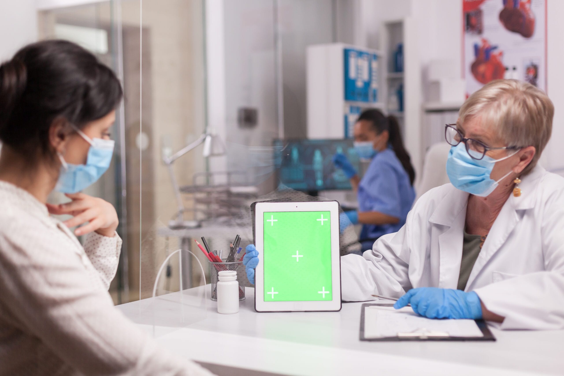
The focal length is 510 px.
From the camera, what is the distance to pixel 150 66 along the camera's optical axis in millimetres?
3150

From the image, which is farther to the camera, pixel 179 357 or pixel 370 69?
pixel 370 69

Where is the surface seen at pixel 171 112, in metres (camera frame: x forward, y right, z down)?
(3.33, -0.72, -0.49)

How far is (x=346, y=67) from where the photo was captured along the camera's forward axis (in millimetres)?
4074

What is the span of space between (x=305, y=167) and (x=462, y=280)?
7.02 ft

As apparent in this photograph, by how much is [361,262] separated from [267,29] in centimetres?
309

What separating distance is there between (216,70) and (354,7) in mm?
1637

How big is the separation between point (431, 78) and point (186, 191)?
6.97 ft

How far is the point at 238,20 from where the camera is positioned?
3.82 metres

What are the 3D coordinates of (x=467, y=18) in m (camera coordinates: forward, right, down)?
(3.22, 1.16, -1.07)

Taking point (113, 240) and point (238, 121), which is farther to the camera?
point (238, 121)

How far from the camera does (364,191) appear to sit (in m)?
2.75

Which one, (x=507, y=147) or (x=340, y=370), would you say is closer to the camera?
(x=340, y=370)

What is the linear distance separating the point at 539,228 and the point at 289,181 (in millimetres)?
2206

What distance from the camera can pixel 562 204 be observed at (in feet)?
3.83

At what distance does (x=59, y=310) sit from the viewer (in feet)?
2.48

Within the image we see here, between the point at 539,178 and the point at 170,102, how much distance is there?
2.54m

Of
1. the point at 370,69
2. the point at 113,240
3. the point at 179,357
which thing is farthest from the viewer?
the point at 370,69

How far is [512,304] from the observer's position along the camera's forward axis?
1.02m

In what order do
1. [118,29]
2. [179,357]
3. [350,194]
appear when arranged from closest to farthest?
[179,357], [118,29], [350,194]

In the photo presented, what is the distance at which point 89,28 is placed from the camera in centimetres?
267

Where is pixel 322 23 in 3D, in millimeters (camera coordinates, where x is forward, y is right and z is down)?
(4543, 357, -1457)

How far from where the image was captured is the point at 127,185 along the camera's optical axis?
2.95 metres
